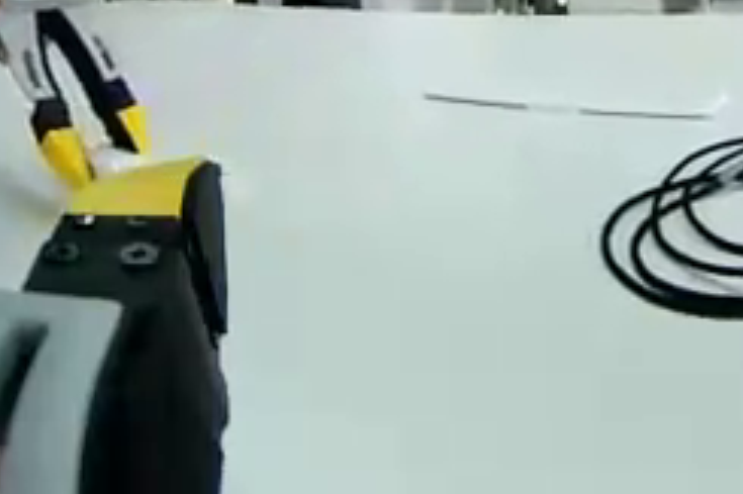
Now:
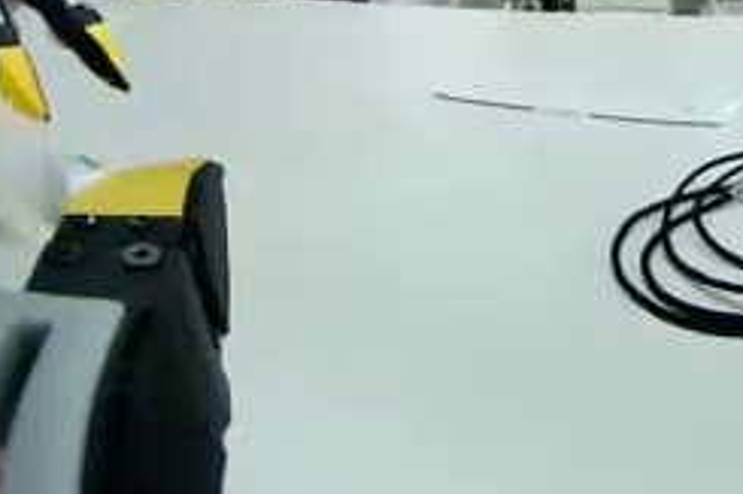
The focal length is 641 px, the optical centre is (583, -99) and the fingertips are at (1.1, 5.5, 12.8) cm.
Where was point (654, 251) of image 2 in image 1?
[643, 238]
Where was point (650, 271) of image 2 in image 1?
[640, 257]
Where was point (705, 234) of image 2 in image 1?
[694, 221]
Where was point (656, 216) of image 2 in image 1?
[645, 204]
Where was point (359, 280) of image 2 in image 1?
[353, 274]
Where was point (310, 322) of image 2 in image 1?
[306, 317]
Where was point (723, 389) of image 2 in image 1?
[714, 372]
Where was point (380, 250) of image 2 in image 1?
[374, 244]
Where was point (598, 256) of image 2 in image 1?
[589, 244]
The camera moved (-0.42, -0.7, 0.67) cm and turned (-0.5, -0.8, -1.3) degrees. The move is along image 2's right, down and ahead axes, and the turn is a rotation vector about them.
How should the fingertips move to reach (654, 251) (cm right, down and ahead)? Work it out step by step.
In image 1: (643, 238)
Lens distortion: too large to triangulate
Depth ≈ 29.0 cm
Right of the camera ≈ 3.6 cm
Down from the camera ≈ 17.9 cm
From the fingertips = (right, down, depth) − fingertips = (3.6, 17.9, 29.0) − (1.1, 5.5, 12.8) = (2.5, 12.4, 16.2) cm
If I closed now, would that point be between the fingertips? no
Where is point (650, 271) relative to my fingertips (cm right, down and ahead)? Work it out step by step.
In image 1: (640, 257)
Lens distortion: too large to triangulate
Depth ≈ 26.4 cm
Right of the camera ≈ 3.2 cm
Down from the camera ≈ 17.4 cm
From the fingertips = (right, down, depth) − fingertips = (3.2, 17.4, 26.4) − (1.1, 5.5, 12.8) = (2.1, 11.9, 13.6) cm
If I closed now, would that point be between the fingertips? no
